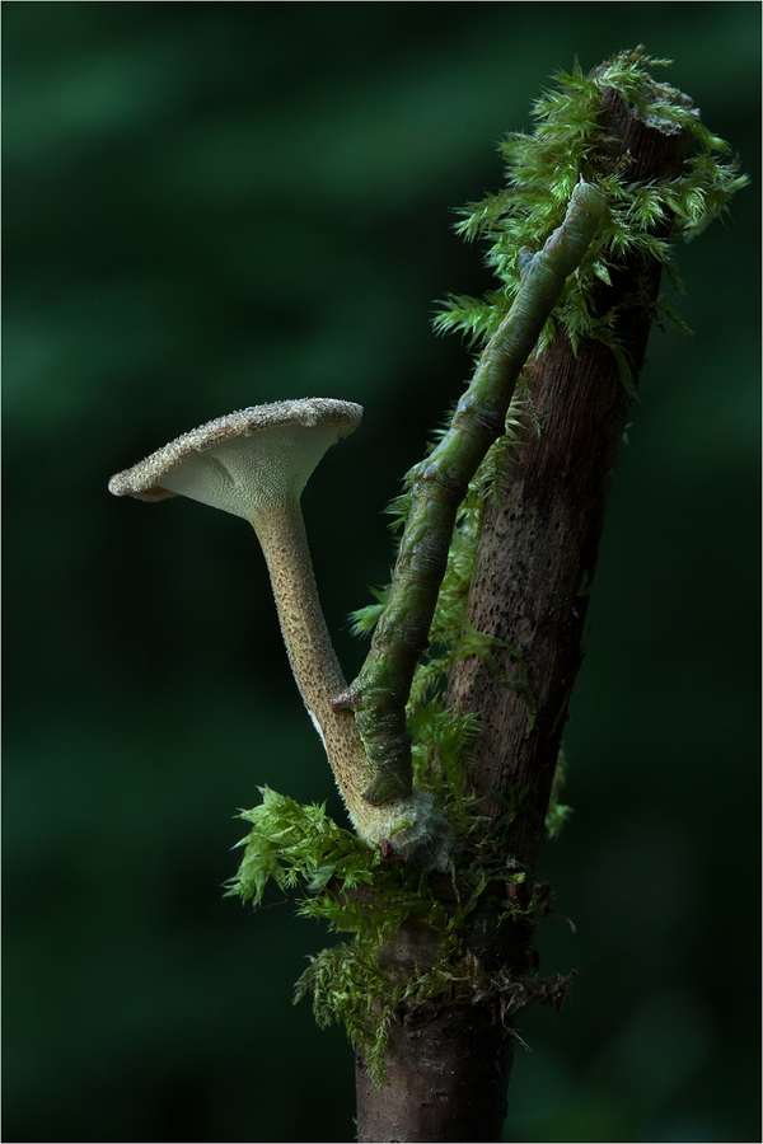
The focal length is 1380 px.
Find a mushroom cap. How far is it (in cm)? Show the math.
Position in the image: (243, 456)
Edges: (116, 495), (360, 418)
Apparent span = sqrt((360 - 116)**2 + (495 - 418)**2) = 256 px
Physical span ~ 1.8 cm
Depth = focal length * physical span / apparent span = 1380 * 1.8 / 256 = 9.7 cm
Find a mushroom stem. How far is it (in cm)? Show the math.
Position in the image: (313, 651)
Edges: (272, 506), (366, 834)
Apparent span = sqrt((366 - 272)**2 + (834 - 506)**2) = 341 px
Physical span ~ 2.4 cm
Depth = focal length * physical span / apparent span = 1380 * 2.4 / 341 = 9.7 cm
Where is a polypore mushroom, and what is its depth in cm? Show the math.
Position in the image: (268, 501)
Edges: (226, 417), (406, 856)
Apparent span = sqrt((406 - 226)**2 + (856 - 417)**2) = 474 px
Physical span ~ 3.3 cm
Depth = focal length * physical span / apparent span = 1380 * 3.3 / 474 = 9.6 cm
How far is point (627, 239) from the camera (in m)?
0.095
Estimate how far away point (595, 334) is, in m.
0.097
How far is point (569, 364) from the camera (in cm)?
9.8
